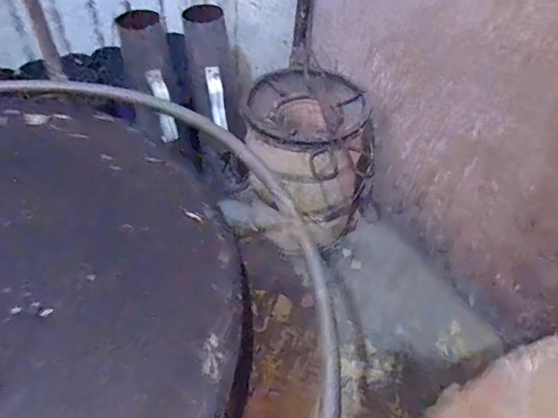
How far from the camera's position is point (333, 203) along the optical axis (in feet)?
3.42

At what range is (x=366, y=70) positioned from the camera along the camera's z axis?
1.07m

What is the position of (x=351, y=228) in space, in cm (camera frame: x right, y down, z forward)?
(18.1, 4.9, 117.3)

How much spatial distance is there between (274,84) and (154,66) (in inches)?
10.09

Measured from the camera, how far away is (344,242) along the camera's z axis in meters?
1.18

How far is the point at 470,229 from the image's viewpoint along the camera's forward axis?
0.97 metres

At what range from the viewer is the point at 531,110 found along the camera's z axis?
76.0 centimetres

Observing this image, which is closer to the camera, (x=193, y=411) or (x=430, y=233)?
(x=193, y=411)

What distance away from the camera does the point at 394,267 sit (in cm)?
111.1

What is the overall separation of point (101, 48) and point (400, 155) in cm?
94.4

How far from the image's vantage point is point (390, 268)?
1115 millimetres

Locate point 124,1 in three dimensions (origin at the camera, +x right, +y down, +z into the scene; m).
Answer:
(-0.448, -0.605, 1.400)

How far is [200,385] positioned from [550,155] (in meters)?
0.66

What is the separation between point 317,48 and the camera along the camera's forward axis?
117.4 centimetres

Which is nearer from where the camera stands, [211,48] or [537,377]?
[537,377]

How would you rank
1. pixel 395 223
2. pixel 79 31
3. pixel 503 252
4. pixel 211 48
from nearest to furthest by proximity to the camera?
pixel 503 252 → pixel 211 48 → pixel 395 223 → pixel 79 31

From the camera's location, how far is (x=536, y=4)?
0.72m

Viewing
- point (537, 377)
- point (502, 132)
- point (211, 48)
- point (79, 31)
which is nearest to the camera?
point (537, 377)

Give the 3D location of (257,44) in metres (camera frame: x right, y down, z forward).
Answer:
(-0.052, -0.405, 1.171)

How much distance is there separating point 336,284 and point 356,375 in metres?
0.22

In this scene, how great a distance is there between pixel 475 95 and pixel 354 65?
0.33 meters

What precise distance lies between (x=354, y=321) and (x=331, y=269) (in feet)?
0.47

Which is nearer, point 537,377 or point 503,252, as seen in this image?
point 537,377
